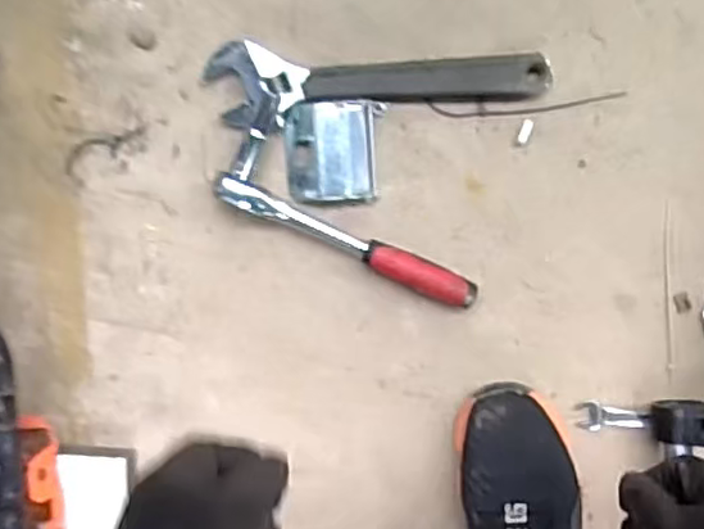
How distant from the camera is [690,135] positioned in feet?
2.139

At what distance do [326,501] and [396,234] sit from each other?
0.259 metres

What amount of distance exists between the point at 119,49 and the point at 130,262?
0.192 m

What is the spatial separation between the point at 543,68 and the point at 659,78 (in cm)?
9.9

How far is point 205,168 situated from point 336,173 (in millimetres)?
124

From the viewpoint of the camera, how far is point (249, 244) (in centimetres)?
70.1

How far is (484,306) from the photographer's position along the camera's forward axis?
0.688 m

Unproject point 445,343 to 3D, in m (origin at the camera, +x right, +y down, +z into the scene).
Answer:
(0.084, 0.071, 0.699)

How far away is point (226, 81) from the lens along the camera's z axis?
0.684 meters

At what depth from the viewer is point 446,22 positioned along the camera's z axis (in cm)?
67.3

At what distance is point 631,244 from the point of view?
67.1 centimetres

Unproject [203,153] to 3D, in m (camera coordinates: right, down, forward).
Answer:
(-0.134, -0.100, 0.703)

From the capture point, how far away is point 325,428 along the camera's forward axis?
722 mm

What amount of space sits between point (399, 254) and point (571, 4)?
0.258 m

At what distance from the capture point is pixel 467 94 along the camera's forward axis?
0.670 metres

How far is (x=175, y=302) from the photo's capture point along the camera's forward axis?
28.34 inches

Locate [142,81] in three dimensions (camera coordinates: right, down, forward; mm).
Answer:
(-188, -164, 701)

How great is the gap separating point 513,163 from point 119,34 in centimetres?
36.8
